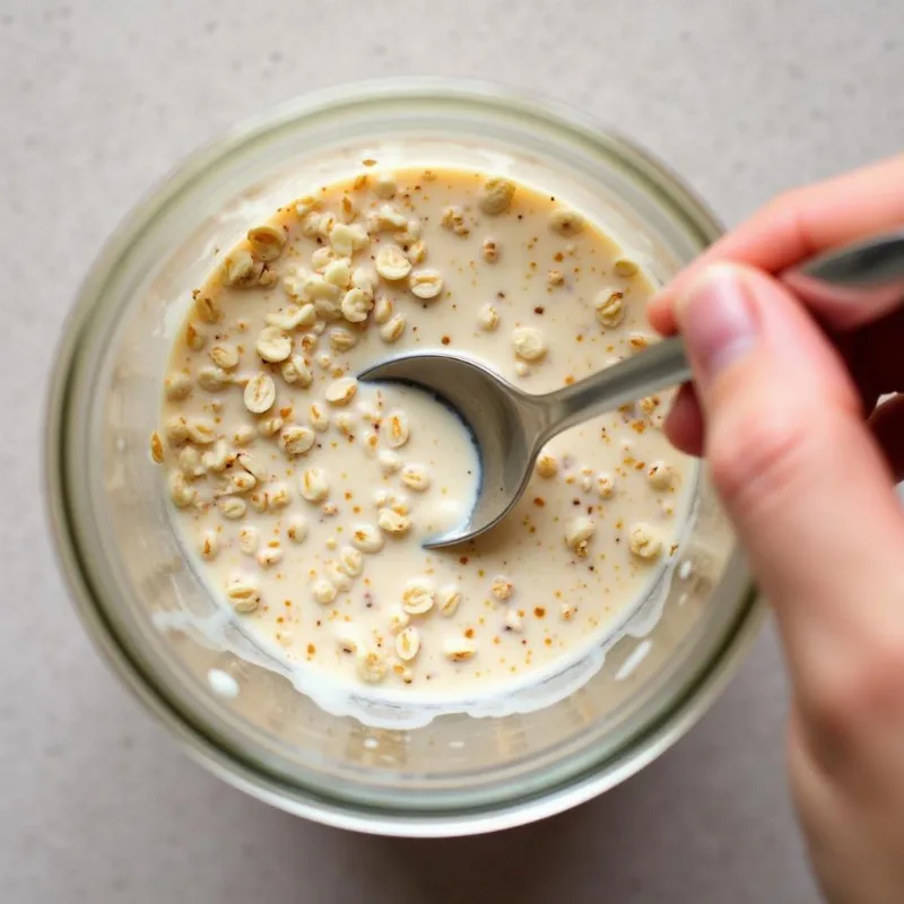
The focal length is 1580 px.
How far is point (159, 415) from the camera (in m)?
0.255
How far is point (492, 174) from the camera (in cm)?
25.2
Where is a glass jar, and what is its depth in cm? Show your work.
Position in the image: (171, 594)
Edges: (255, 120), (464, 832)
Span in pixels = √((464 − 255)² + (832 − 120)²) = 742 px
Real span ≈ 11.2 cm
Depth = focal length × real span / span in pixels = 1580 × 11.2 / 742 = 23.8 cm
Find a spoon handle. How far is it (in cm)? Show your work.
Position in the image: (616, 385)
Edges: (545, 418), (686, 354)
Span in pixels = √((686 − 545)² + (418 − 354)²) = 155 px
Real span ≈ 2.1 cm
Depth = focal length × real span / span in pixels = 1580 × 2.1 / 155 = 21.4 cm
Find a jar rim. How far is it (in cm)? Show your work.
Position in the image: (79, 564)
Edges: (333, 89), (390, 829)
Span in pixels = √((390 − 333)² + (829 − 89)²) = 742 px
Real span ≈ 10.9 cm
Depth = focal length × real span / span in pixels = 1580 × 10.9 / 742 = 23.2 cm
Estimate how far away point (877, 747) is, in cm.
18.2
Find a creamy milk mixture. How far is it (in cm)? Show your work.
Position in the image: (405, 460)
Edges: (332, 184), (495, 686)
Span in pixels = √((495 − 332)² + (686 − 184)²) = 528 px
Real span ≈ 8.4 cm
Depth = focal length × real span / span in pixels = 1580 × 8.4 / 528 = 25.1 cm
